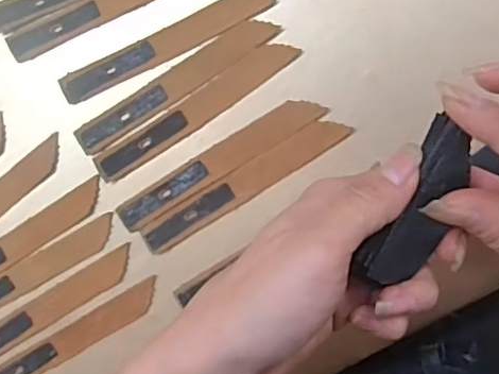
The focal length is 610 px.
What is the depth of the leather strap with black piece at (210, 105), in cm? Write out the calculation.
Opposite edges: (101, 176), (289, 46)
Physical span ≈ 12.5 cm
Apparent span = √((289 - 101)² + (176 - 46)²) = 229 px
Depth = focal length × physical span / apparent span = 610 × 12.5 / 229 = 33.3 cm
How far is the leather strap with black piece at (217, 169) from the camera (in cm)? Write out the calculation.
Opposite edges: (121, 221), (312, 104)
Physical span ≈ 12.2 cm
Apparent span = √((312 - 121)² + (221 - 104)²) = 224 px
Depth = focal length × physical span / apparent span = 610 × 12.2 / 224 = 33.2 cm
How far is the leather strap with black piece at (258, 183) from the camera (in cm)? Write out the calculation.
Opposite edges: (146, 245), (342, 124)
Physical span ≈ 12.4 cm
Apparent span = √((342 - 146)² + (245 - 124)²) = 230 px
Depth = focal length × physical span / apparent span = 610 × 12.4 / 230 = 32.9 cm
